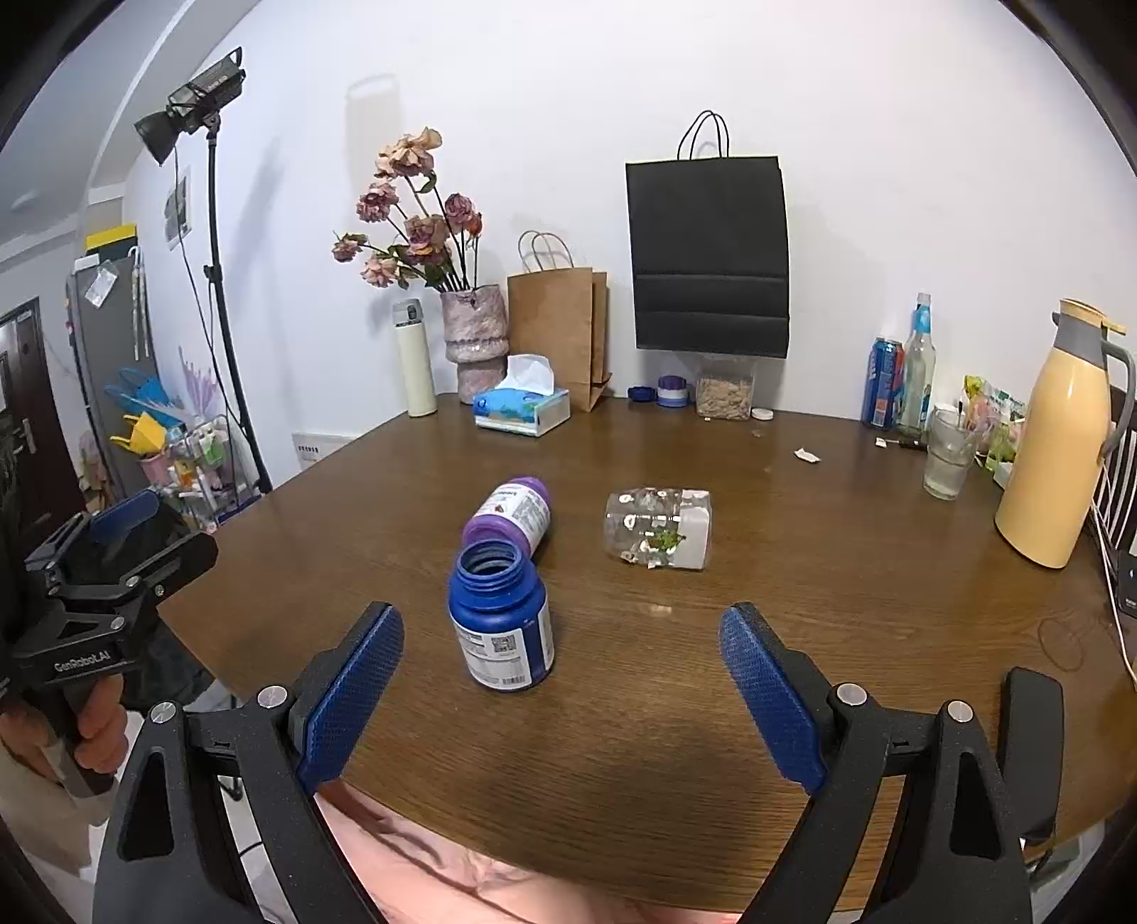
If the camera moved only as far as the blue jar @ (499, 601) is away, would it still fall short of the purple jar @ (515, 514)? yes
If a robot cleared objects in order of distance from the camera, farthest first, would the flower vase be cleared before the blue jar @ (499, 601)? yes
